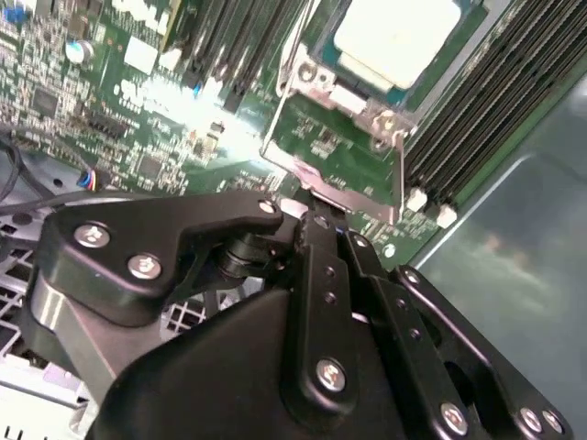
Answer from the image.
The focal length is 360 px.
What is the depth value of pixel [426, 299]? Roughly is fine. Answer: 11cm
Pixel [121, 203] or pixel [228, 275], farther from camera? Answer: pixel [228, 275]
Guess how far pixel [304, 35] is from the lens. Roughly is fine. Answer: 16cm
